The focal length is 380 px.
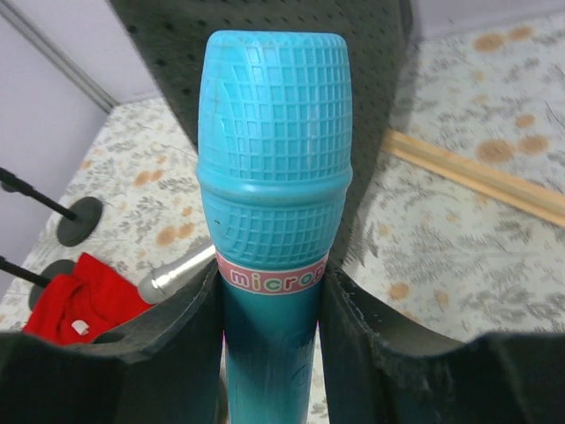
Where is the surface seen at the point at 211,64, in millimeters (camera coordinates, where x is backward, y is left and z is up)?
(-94, 18, 36)

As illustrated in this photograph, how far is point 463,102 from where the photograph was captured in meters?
0.525

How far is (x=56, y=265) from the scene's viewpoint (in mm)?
698

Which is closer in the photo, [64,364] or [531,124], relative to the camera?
[64,364]

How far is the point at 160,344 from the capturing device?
0.067m

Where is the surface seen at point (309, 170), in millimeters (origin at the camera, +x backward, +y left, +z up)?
(-96, -7, 10)

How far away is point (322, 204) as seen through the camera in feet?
0.338

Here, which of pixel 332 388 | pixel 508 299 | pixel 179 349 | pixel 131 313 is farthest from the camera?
pixel 131 313

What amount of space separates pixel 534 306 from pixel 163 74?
38.1cm

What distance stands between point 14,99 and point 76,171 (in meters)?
0.193

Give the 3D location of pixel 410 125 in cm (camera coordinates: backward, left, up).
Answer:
(-54.1, -17.9, 12.1)

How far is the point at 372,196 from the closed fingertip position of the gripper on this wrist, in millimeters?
380

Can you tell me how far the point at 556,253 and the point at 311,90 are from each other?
1.309ft

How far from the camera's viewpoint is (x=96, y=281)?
62.5 centimetres

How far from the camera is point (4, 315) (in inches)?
28.12

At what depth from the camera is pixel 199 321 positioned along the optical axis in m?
0.091

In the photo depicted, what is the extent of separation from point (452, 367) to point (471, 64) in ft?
2.021

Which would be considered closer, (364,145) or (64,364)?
(64,364)

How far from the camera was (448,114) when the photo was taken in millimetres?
525

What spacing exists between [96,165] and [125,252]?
1.012 feet

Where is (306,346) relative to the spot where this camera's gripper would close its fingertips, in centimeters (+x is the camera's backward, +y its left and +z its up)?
(1.8, -1.3, -2.6)

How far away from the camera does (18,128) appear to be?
81.4 cm

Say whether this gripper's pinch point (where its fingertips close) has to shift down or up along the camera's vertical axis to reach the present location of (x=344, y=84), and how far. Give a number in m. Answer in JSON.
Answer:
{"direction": "up", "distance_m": 0.053}

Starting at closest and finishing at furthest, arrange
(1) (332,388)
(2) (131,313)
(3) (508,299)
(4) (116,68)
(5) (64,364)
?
1. (5) (64,364)
2. (1) (332,388)
3. (3) (508,299)
4. (2) (131,313)
5. (4) (116,68)

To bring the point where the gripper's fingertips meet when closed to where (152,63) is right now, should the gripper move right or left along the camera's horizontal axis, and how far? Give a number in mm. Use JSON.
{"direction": "left", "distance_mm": 70}

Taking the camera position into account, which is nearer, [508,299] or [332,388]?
[332,388]

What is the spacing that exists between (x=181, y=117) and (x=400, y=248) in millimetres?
311
